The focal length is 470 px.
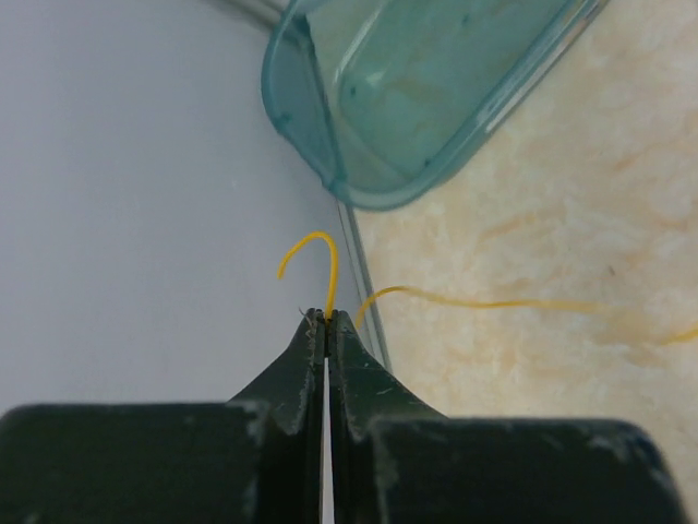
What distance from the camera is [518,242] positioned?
1.332ft

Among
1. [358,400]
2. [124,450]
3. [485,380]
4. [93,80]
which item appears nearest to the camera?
[124,450]

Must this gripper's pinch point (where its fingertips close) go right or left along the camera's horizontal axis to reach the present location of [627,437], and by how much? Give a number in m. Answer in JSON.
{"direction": "right", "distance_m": 0.026}

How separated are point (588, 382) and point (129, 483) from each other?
15.82 inches

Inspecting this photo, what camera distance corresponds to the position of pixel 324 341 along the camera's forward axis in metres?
0.114

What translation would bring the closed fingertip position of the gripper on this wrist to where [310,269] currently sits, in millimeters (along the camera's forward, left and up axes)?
(336, 34, 12)

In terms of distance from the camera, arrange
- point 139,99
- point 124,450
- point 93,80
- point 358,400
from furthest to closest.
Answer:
point 139,99, point 93,80, point 358,400, point 124,450

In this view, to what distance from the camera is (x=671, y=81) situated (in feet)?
1.144

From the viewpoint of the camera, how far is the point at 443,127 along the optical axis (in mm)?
451

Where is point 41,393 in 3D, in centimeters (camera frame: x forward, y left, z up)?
(26.3, 17.8, -7.6)

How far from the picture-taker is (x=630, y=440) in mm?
33

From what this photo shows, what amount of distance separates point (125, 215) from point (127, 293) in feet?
0.196

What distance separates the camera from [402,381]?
18.21 inches

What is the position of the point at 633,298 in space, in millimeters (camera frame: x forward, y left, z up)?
(356, -210, -27)

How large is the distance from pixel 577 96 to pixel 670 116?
0.067 m

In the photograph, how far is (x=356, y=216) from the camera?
507mm

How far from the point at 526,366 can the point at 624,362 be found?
0.234 ft

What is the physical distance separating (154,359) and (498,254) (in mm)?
292

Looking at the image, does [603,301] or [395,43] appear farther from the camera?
[395,43]

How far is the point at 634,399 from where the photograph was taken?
35.2cm

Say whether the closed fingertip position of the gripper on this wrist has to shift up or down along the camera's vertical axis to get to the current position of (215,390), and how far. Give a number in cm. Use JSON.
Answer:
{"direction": "down", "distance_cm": 7.9}

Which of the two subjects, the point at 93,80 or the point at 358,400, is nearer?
the point at 358,400

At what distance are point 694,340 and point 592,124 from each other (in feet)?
0.571

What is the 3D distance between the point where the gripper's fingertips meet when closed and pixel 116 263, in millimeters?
235

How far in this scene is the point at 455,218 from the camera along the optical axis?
0.441 meters

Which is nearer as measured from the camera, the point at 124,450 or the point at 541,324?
the point at 124,450

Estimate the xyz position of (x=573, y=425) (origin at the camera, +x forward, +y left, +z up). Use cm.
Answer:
(3.4, -1.6, -1.2)
